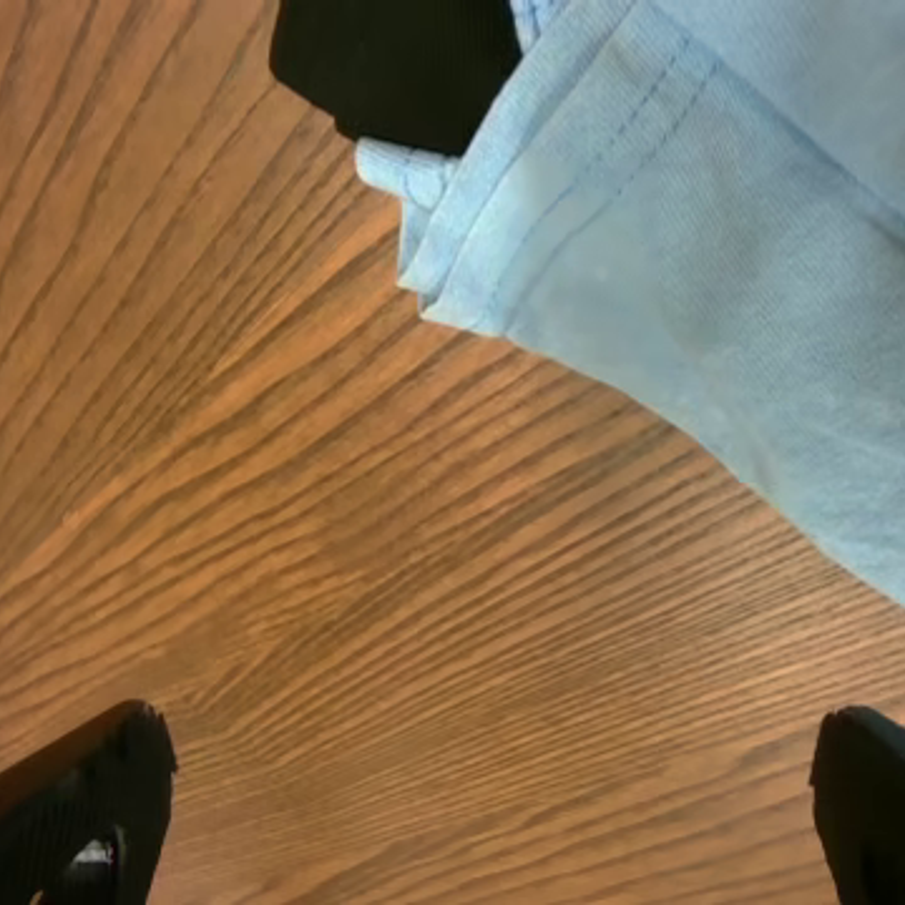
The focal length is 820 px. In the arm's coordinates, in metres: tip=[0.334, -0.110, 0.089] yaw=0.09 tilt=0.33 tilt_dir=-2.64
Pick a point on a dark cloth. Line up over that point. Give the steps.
Dark cloth: at (400, 64)
Going straight down, the gripper lands at: (622, 400)
Gap right in the image ≈ -0.037 m
Gap up in the image ≈ 0.064 m
Image right, in the arm's axes = (cos(yaw), sin(yaw)) = (cos(0.09), sin(0.09)) = (0.996, 0.090)
Image up, in the arm's axes = (-sin(yaw), cos(yaw)) = (-0.090, 0.996)
Move = gap right × image right + gap up × image up = -0.037 × (0.996, 0.090) + 0.064 × (-0.090, 0.996) = (-0.043, 0.060) m
Goal = tip + move = (0.334, -0.110) + (-0.043, 0.060) = (0.291, -0.050) m
Distance to move = √((-0.043)² + 0.060²) = 0.074 m
Lined up before moving (within 0.02 m)? 0.074 ≥ 0.02, so no
